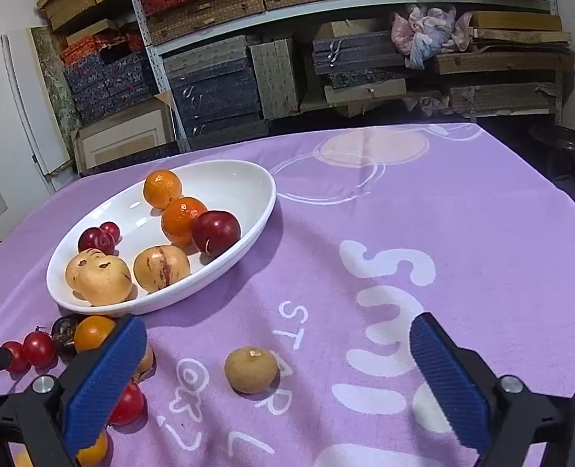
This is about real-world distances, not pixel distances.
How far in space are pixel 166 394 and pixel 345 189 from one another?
26.5 centimetres

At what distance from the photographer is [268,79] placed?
1285 mm

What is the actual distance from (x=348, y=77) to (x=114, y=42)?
131.5 centimetres

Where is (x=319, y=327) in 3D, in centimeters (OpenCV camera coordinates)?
(2.1, 6.1, 20.0)

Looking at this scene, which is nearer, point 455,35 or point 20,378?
point 20,378

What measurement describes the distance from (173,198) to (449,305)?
0.316 meters

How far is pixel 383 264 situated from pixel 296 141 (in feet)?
1.082

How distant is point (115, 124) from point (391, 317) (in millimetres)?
1559

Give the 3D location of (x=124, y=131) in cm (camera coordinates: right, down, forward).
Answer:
(-77.4, -48.8, 133.8)

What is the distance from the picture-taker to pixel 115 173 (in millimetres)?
631

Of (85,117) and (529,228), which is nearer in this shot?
(529,228)

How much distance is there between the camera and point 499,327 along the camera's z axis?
0.532 feet

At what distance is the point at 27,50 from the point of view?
1028mm

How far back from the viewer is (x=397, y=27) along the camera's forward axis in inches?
41.61

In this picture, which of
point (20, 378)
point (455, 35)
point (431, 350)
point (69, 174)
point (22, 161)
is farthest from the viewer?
point (69, 174)

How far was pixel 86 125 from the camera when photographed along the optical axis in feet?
4.651

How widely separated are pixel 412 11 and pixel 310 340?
1.379 meters

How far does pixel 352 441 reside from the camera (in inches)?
5.24

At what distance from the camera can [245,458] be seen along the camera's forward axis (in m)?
0.134

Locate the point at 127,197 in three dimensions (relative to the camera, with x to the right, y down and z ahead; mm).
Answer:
(-213, -48, 389)

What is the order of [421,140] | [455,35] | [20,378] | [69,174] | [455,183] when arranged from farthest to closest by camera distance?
[69,174]
[455,35]
[421,140]
[455,183]
[20,378]

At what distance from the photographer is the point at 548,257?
192mm

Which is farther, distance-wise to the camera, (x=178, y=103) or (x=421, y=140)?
(x=178, y=103)
